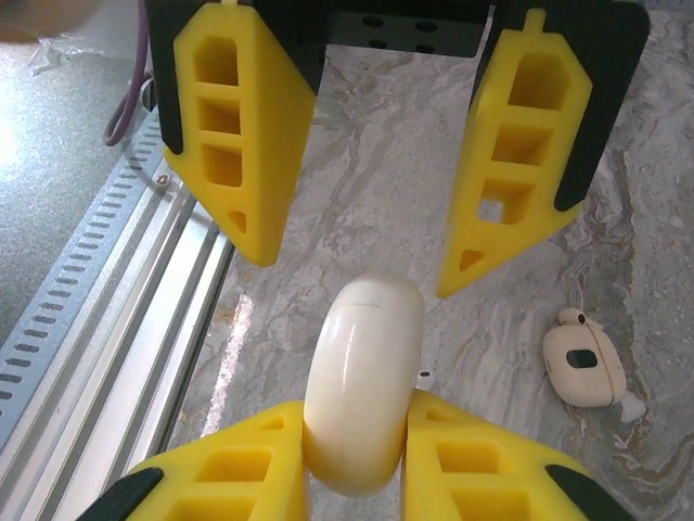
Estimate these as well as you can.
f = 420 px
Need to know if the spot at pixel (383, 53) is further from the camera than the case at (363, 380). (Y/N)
Y.

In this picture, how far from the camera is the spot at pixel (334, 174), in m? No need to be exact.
Approx. 0.39 m.

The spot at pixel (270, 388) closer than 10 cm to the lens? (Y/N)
N.

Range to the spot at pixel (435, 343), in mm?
Approx. 300 mm.

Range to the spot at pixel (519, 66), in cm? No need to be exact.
Approx. 8 cm.

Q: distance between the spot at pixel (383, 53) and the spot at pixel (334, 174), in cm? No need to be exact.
Approx. 20 cm.

